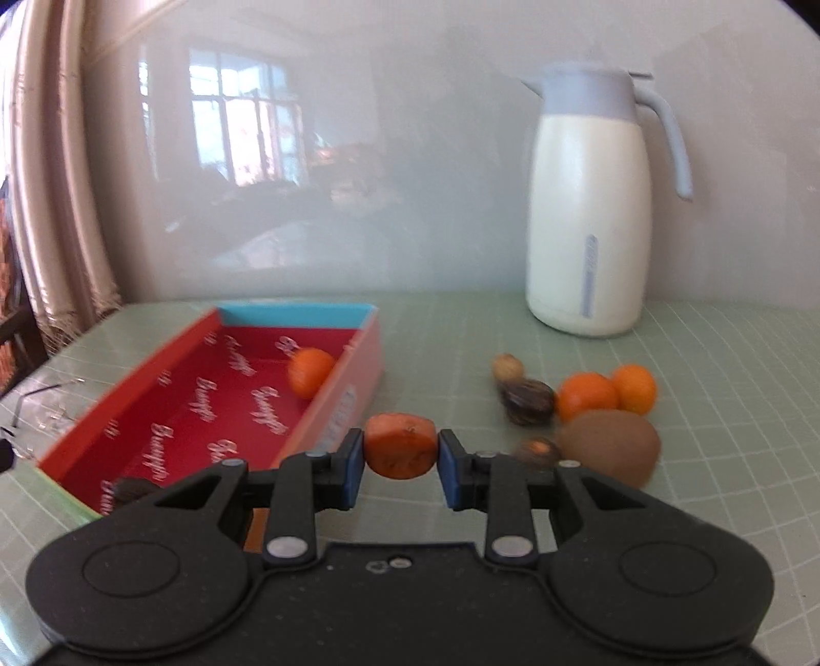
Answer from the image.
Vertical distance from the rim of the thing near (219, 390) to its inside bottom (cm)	5.4
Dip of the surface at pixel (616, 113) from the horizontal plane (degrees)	81
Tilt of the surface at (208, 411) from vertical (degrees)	89
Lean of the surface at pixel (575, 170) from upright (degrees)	9
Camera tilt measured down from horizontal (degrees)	28
